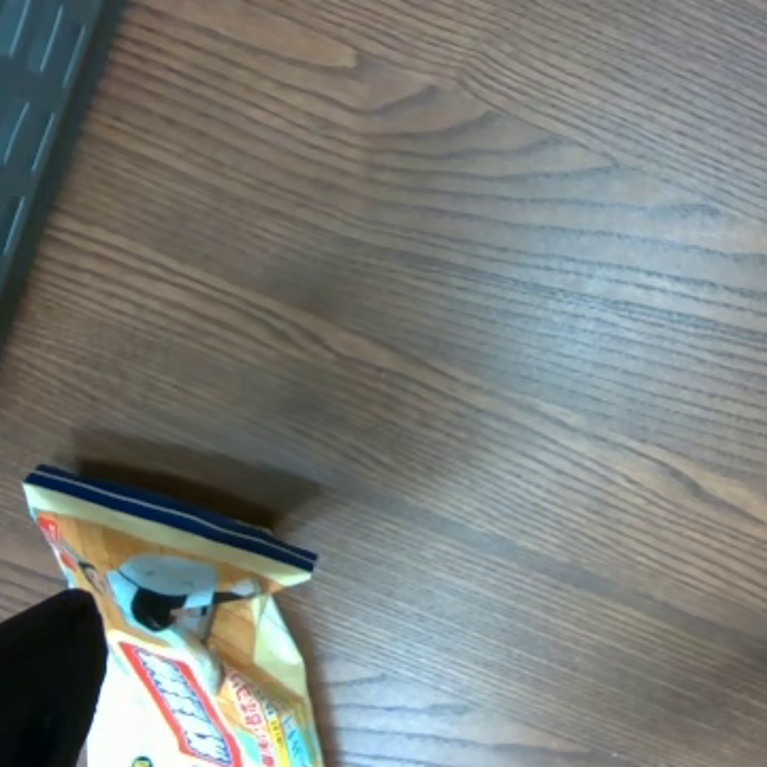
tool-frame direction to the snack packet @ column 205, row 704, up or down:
Down
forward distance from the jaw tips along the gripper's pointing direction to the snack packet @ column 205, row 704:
0.144 m
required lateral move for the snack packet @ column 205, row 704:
Left
